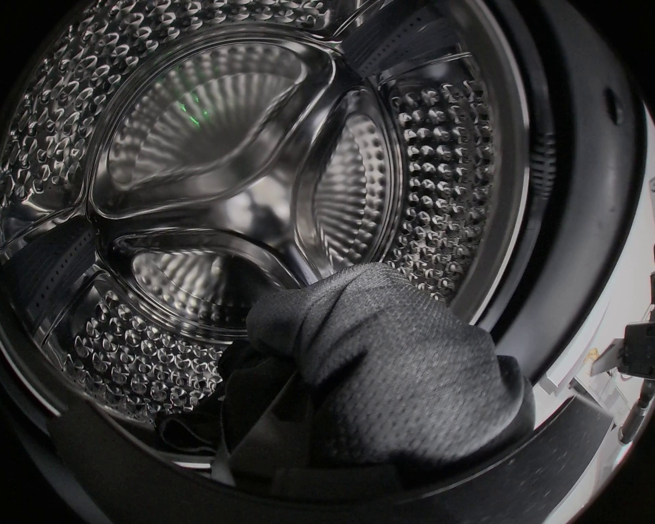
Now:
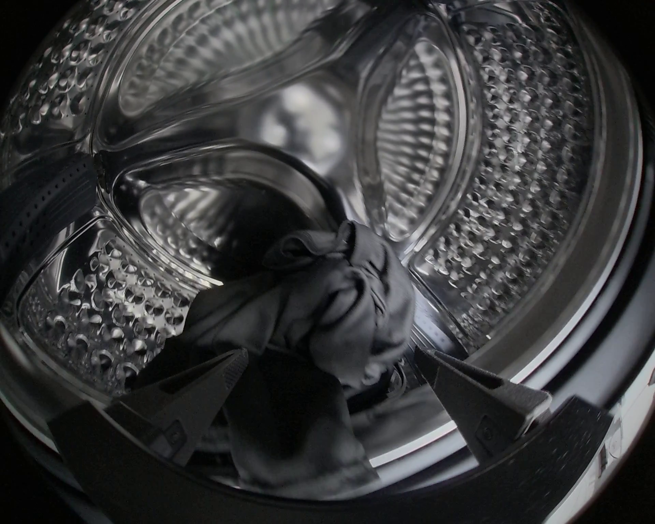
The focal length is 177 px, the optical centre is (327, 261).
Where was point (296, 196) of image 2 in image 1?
[256, 258]
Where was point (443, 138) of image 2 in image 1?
[376, 193]
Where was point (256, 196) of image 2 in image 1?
[226, 259]
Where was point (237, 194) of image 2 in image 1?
[212, 257]
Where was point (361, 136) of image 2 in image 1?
[301, 212]
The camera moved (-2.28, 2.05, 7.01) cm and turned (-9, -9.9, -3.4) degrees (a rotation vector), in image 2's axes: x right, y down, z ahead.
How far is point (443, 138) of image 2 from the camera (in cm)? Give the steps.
Match in image 1: (376, 193)
Lens distortion: too large to triangulate
Depth by eye: about 19.9 cm
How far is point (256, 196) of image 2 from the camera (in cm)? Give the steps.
Match in image 1: (226, 259)
Lens distortion: too large to triangulate
Depth by eye: about 17.0 cm
